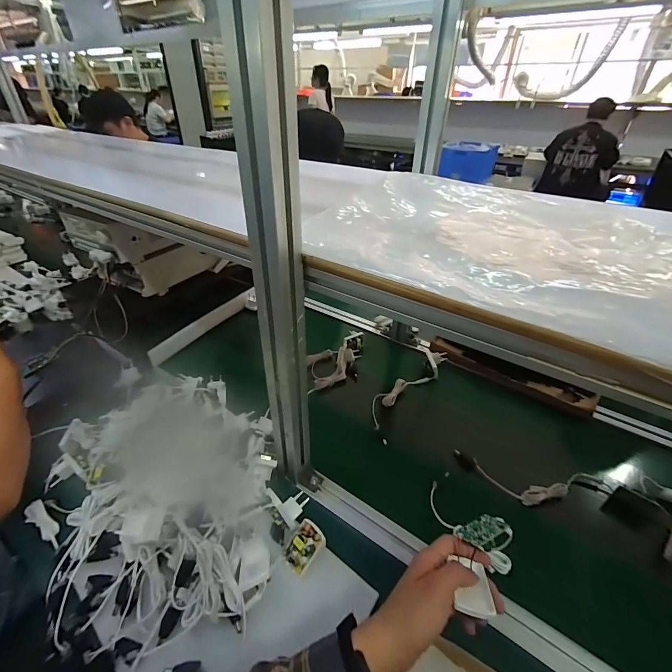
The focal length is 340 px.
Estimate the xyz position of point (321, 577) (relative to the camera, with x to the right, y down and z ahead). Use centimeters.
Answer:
(-2.0, 31.8, 47.6)

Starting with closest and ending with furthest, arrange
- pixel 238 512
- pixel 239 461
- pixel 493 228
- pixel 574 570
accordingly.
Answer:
pixel 493 228, pixel 238 512, pixel 239 461, pixel 574 570

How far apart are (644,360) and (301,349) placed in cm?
32.0

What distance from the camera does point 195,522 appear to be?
45.4cm

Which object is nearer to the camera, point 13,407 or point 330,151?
point 13,407

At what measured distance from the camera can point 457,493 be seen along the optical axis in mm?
995

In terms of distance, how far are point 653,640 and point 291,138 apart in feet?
2.994

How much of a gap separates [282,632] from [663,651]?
61.1cm

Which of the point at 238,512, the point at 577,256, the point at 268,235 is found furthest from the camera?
the point at 238,512

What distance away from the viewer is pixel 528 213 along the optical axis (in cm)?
43.7

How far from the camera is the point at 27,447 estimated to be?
511mm

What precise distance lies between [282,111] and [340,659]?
1.630 feet

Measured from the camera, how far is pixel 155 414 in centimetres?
58.9

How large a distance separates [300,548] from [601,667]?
0.375 m

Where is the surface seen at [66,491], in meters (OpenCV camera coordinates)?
(-0.449, 0.256, 0.571)

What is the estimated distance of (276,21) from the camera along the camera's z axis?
0.768ft

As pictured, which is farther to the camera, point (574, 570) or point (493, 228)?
point (574, 570)

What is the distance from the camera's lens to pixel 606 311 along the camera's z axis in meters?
0.267

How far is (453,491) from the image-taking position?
3.289 feet

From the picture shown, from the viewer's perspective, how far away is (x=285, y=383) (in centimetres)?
44.5

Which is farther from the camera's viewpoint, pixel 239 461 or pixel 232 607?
pixel 239 461

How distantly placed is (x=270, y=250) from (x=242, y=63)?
0.497 ft

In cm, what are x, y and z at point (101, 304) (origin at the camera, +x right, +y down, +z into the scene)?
(-56.4, -7.8, 79.5)
